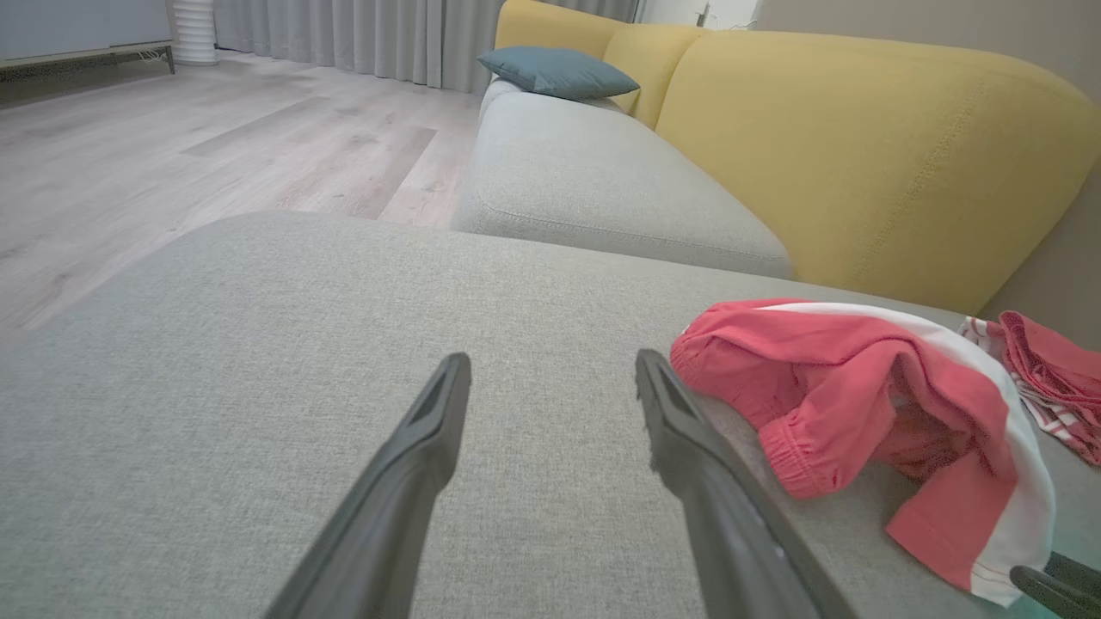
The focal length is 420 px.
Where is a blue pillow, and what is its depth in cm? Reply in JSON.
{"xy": [563, 74], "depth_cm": 150.1}
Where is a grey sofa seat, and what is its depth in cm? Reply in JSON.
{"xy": [208, 394], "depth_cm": 21.1}
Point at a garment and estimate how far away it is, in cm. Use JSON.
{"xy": [858, 385], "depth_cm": 19.2}
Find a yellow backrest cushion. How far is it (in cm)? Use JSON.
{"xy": [904, 151], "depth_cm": 56.7}
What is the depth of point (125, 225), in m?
0.953
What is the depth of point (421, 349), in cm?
26.2
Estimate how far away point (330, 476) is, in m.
0.188
